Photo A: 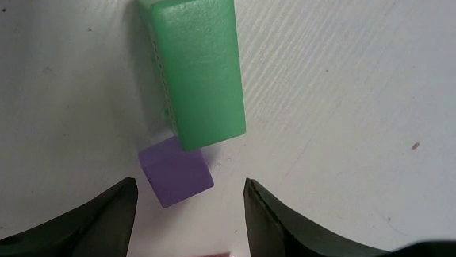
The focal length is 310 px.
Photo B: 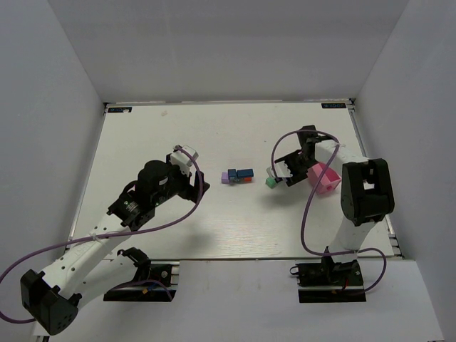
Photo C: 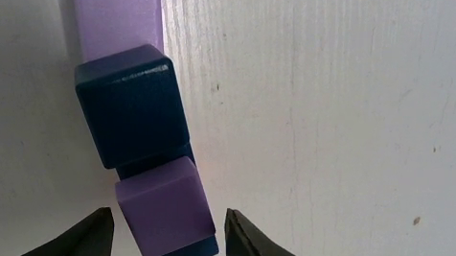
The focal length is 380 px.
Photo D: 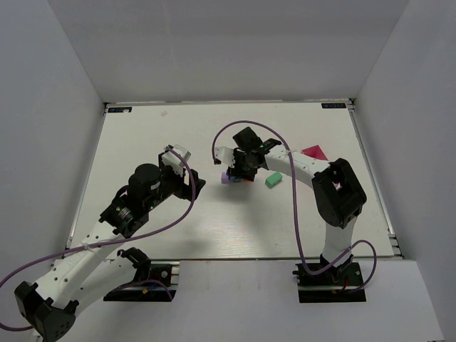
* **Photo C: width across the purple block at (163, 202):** 2.9 cm
